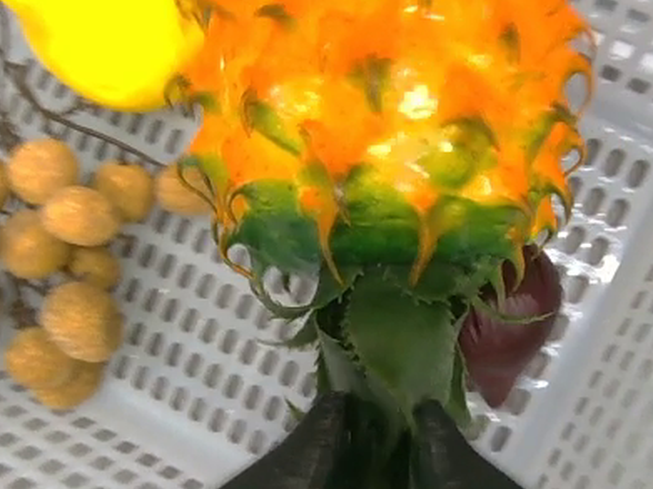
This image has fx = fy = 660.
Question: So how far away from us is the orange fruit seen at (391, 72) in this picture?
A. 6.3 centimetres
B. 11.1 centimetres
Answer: B.

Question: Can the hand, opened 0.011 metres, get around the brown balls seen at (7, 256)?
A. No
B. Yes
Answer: A.

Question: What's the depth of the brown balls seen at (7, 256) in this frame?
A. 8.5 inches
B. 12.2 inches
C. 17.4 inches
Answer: A.

